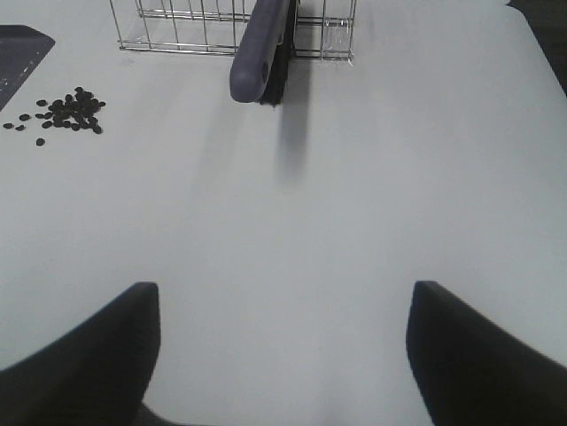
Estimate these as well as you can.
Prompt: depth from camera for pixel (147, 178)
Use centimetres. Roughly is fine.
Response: 44 centimetres

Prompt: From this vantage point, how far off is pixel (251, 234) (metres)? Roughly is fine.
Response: 0.40 metres

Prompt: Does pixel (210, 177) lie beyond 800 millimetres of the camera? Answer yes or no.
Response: no

